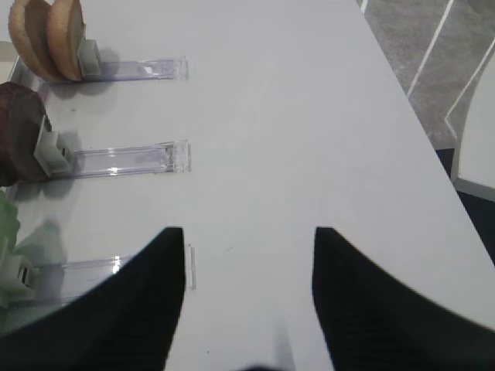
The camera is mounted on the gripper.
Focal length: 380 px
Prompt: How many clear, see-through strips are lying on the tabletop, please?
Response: Three strips

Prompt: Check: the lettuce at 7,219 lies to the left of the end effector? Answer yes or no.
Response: yes

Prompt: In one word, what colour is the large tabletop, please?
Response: White

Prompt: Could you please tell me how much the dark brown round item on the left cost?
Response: I'm sorry, but the photo doesn't show what it cost.

